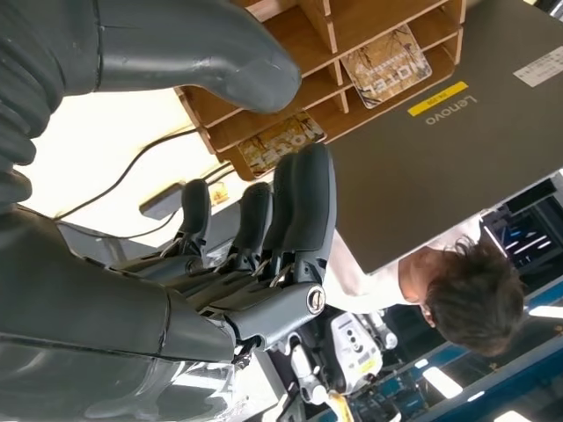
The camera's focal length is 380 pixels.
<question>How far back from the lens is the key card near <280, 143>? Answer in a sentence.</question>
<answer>From where the picture was taken, the key card near <280, 143> is about 25.9 centimetres away.</answer>
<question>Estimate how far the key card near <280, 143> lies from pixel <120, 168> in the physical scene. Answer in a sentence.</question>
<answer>Measured point to point, pixel <120, 168> and the key card near <280, 143> are 26.2 centimetres apart.</answer>
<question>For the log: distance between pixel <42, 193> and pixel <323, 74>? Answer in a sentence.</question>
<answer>Pixel <42, 193> and pixel <323, 74> are 33.1 centimetres apart.</answer>
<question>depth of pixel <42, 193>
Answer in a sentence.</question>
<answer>Pixel <42, 193> lies at roughly 41.3 centimetres from the camera.</answer>
